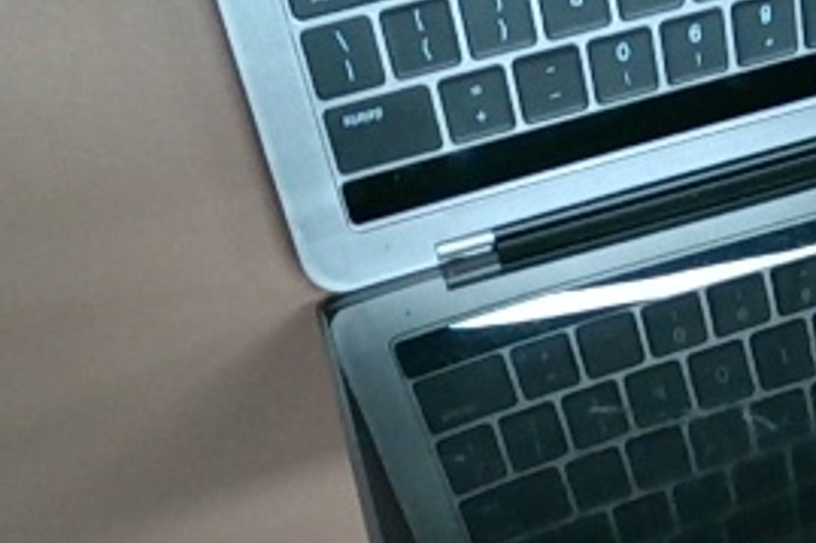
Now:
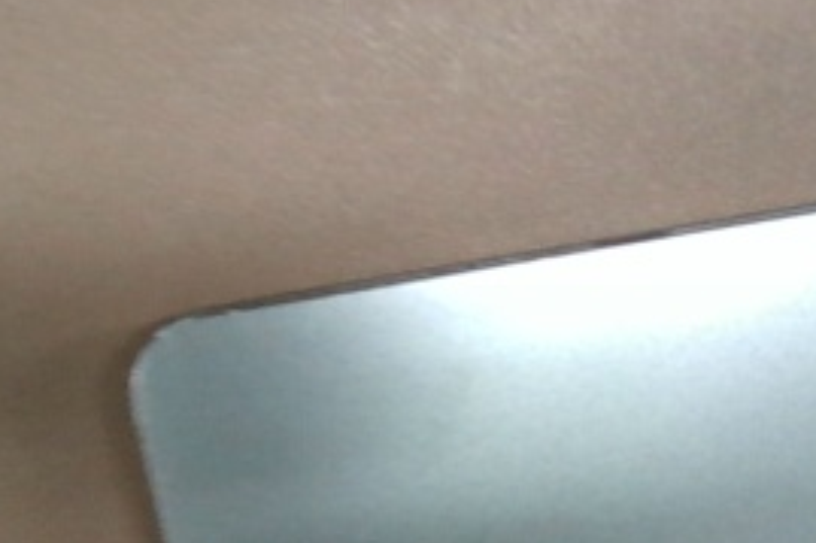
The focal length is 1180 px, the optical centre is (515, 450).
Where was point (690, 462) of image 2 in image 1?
out of view
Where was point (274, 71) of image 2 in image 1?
out of view
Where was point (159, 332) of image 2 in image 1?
out of view
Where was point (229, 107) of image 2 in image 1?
out of view
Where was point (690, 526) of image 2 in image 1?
out of view
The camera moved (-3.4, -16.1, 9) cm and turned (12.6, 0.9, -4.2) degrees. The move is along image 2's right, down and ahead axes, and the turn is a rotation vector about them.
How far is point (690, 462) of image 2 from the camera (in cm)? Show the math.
Same point in image 1: out of view, so can't triangulate
Depth by eye: about 17.2 cm
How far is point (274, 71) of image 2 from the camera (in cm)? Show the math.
Same point in image 1: out of view, so can't triangulate
Depth by eye: about 15.2 cm
